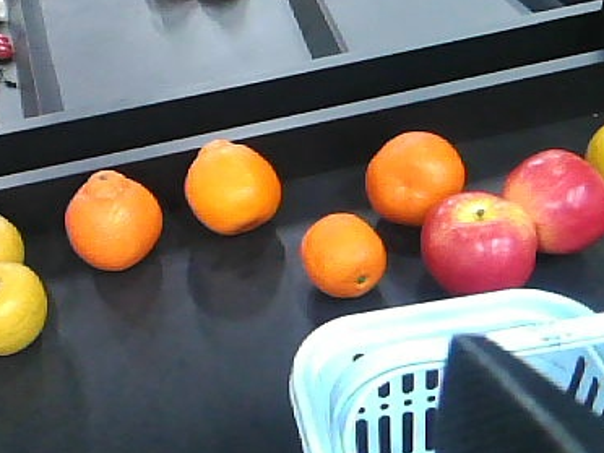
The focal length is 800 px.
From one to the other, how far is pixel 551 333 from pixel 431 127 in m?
0.52

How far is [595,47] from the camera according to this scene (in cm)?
99.4

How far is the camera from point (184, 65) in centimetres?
107.8

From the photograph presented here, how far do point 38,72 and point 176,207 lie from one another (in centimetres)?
33.2

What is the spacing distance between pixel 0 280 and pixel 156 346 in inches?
5.84

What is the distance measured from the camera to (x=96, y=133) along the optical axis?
887mm

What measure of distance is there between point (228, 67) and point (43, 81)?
0.804 feet

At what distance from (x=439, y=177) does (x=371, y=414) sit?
0.27 metres

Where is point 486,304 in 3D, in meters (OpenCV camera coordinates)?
(0.115, 0.049, 0.532)

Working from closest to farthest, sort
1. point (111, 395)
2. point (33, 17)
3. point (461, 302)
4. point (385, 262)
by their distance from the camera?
point (461, 302) < point (111, 395) < point (385, 262) < point (33, 17)

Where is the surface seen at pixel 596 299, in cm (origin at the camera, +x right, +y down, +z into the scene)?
(24.8, 6.1, 73.0)

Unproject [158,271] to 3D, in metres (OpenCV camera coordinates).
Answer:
(-0.139, 0.045, 0.778)

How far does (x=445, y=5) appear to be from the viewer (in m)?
1.16

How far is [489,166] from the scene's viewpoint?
2.895ft

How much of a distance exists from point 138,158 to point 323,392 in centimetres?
39.3

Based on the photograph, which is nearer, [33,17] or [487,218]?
[487,218]

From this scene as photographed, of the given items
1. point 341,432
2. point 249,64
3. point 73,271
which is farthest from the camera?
point 249,64

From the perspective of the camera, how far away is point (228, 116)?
92.3 centimetres

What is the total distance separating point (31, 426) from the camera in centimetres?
64.7

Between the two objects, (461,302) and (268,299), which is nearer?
(461,302)

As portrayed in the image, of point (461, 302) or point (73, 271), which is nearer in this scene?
point (461, 302)

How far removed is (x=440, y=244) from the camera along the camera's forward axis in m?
0.70

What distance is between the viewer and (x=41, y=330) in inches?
27.77
